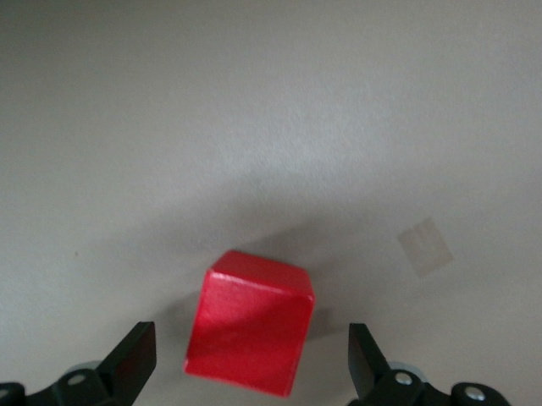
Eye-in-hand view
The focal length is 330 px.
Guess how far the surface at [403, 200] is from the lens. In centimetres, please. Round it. about 19 cm
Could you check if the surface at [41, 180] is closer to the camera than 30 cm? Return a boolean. true
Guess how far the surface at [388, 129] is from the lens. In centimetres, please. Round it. about 19 cm
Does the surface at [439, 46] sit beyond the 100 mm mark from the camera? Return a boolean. true
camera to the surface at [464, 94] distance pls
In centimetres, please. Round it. about 18 cm
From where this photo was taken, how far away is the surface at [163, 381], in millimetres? about 193 mm
